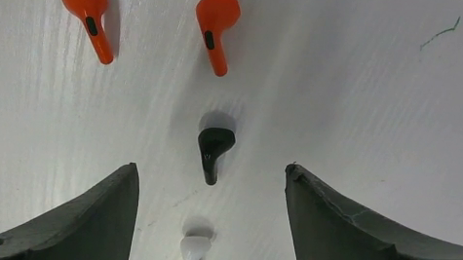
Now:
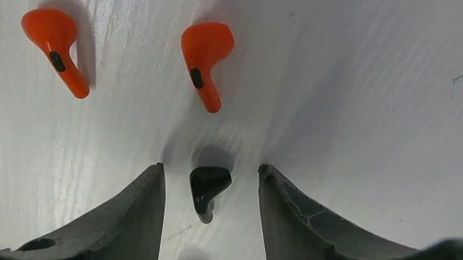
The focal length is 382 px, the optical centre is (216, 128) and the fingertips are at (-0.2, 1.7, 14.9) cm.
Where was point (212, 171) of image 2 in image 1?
[218, 132]
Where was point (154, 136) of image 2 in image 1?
[166, 101]
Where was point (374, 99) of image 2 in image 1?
[357, 64]
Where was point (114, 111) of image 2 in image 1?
[133, 78]
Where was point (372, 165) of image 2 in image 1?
[357, 125]
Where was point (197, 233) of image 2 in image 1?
[202, 198]
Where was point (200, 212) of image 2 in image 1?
[207, 170]
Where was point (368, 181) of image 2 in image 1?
[354, 142]
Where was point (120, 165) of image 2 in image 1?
[135, 130]
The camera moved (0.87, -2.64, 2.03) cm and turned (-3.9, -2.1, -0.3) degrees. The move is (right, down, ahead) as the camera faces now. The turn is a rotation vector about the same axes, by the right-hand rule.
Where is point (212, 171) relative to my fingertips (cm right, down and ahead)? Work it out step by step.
Match in image 1: (218, 132)
Lens distortion: small
Without the rotation = (218, 132) rotated by (3.9, 2.1, 0.3) degrees = (232, 106)
Parallax in y = 106 − 171 = -65 px
Pixels from centre = 106 − 128 = -22 px
Depth = (focal length × move down − pixels from centre × move ahead) / parallax = (382 × (-2.64) − (-22) × 2.03) / (-65) = (-1008.48 − (-44.66)) / (-65) = -963.82 / (-65) = 14.8 cm
Right of the camera = (x − centre x) × depth / focal length = (212 − 216) × 14.8 / 382 = -0.2 cm
Down from the camera = (y − centre y) × depth / focal length = (171 − 128) × 14.8 / 382 = 1.7 cm
From the fingertips = (right, down, depth) − fingertips = (-0.2, 1.7, 14.8) − (-0.2, 1.7, 14.9) = (0.0, 0.0, -0.1) cm
Between the fingers? yes
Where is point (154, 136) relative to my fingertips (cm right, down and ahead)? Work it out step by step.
Match in image 1: (166, 101)
Lens distortion: small
Without the rotation = (166, 101) rotated by (3.9, 2.1, 0.3) degrees = (180, 75)
Parallax in y = 75 − 136 = -61 px
Pixels from centre = 75 − 128 = -53 px
Depth = (focal length × move down − pixels from centre × move ahead) / parallax = (382 × (-2.64) − (-53) × 2.03) / (-61) = (-1008.48 − (-107.59)) / (-61) = -900.89 / (-61) = 14.8 cm
Right of the camera = (x − centre x) × depth / focal length = (154 − 216) × 14.8 / 382 = -2.4 cm
Down from the camera = (y − centre y) × depth / focal length = (136 − 128) × 14.8 / 382 = 0.3 cm
From the fingertips = (right, down, depth) − fingertips = (-2.4, 0.3, 14.8) − (-0.2, 1.7, 14.9) = (-2.2, -1.4, -0.1) cm
Between the fingers? maybe
